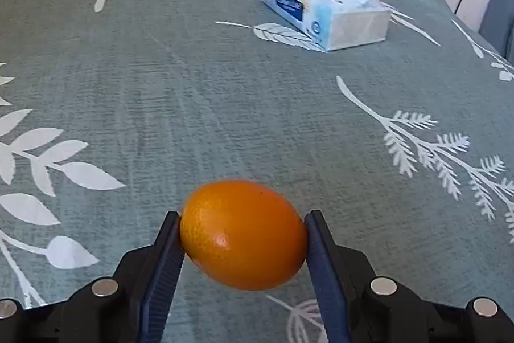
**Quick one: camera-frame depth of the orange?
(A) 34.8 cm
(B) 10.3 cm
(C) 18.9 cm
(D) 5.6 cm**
B

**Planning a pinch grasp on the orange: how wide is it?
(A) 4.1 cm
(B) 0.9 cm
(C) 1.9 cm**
A

